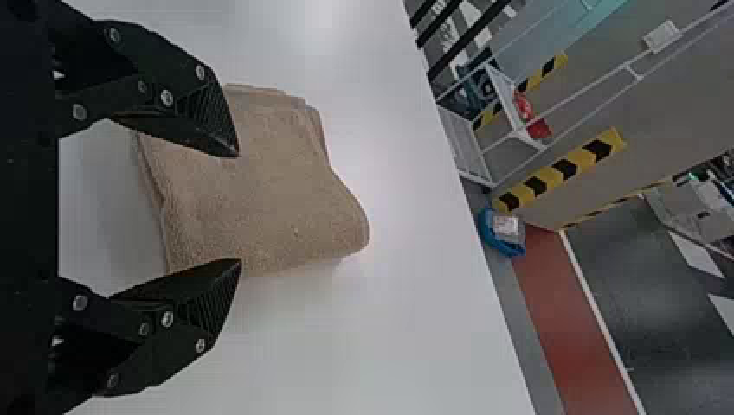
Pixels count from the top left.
### From the camera's point of view, which is nearer: point <539, 223> or point <693, 203>? Format: JSON
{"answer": "point <539, 223>"}

### Need the closer of point <438, 391> and point <566, 128> to the camera. Format: JSON
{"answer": "point <438, 391>"}

### How far back from the lens is point <708, 346>, in feet? Format: JSON
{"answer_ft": 13}

### How far away from the viewer does point <378, 367> sit, in feet? Format: JSON
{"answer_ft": 1}

### How far does the camera sit from point <309, 249>, in feet? Format: JSON
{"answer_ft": 1}

### Taking depth into account, what's the distance between point <708, 346> and point <566, 128>, in feet? Format: JSON
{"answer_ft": 11}

